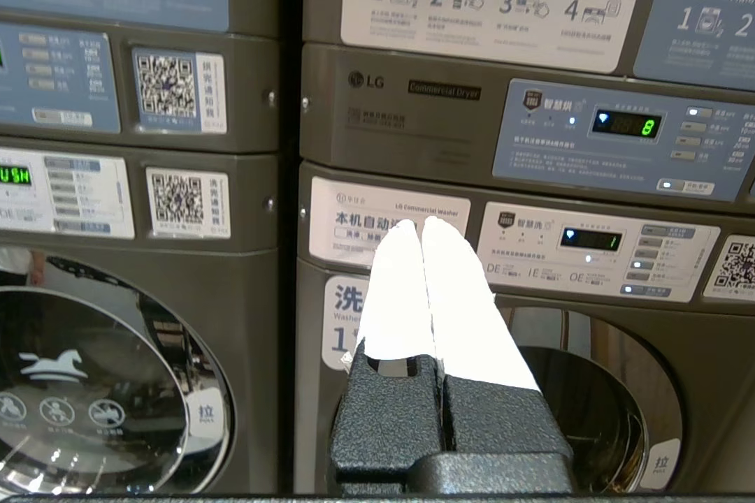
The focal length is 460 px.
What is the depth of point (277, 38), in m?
0.519
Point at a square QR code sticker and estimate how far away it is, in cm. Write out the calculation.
Pixel: (187, 193)
Endpoints: (150, 202), (229, 203)
Size in the image = sqrt((229 - 150)^2 + (203 - 202)^2) = 79 px
Physical size: about 9.8 cm
Depth = focal length * physical size / size in the image = 460 * 9.8 / 79 = 57.1 cm
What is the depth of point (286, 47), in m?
0.532
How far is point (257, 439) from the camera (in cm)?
75.8
